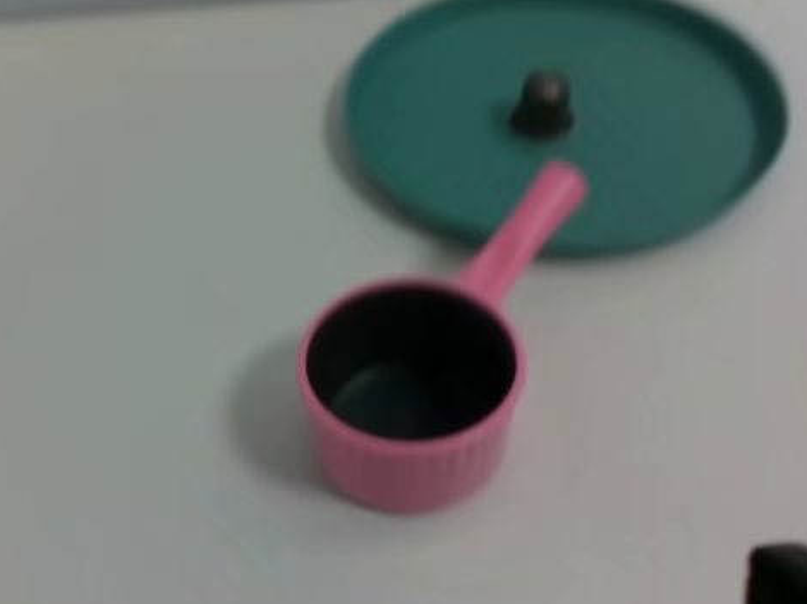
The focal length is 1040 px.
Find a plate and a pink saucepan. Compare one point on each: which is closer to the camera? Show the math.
Plate: at (673, 114), depth ≈ 58.2 cm
Pink saucepan: at (412, 392), depth ≈ 46.5 cm
Depths: 46.5 < 58.2
Closer: pink saucepan
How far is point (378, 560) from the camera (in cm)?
41.6
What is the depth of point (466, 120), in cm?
59.7
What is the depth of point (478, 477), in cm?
42.6
